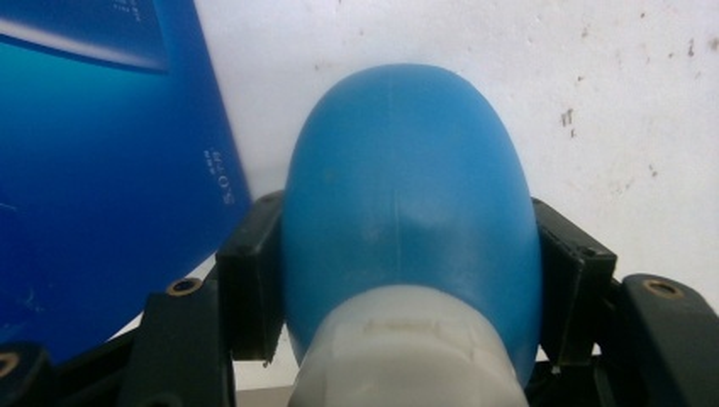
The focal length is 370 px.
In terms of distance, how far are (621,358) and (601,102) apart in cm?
18.0

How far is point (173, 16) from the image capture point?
0.19 metres

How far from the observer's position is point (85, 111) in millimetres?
129

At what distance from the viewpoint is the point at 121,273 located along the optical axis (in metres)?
0.14

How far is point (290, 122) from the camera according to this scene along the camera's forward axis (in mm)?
225

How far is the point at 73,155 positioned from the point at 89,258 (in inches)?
1.39

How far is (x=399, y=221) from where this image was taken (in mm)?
73

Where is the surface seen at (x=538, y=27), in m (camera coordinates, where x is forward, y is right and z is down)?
(0.194, 0.095, -0.094)

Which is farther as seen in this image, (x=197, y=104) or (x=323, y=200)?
(x=197, y=104)

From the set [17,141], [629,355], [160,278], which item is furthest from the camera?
[160,278]

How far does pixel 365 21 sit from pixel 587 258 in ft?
0.58

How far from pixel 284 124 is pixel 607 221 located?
20.5 centimetres

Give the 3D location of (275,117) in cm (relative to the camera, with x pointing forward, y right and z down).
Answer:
(22.6, -5.2, -5.3)

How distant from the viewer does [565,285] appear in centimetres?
7.6

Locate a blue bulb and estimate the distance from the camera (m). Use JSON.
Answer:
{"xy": [411, 195], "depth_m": 0.075}

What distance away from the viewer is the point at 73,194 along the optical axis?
0.398ft

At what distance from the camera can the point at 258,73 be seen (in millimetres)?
219

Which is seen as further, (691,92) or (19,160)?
(691,92)
